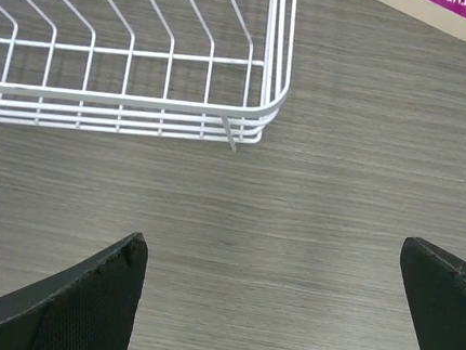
gripper tip distance to the rack seen at column 133, row 34 (centimeters) = 26.8
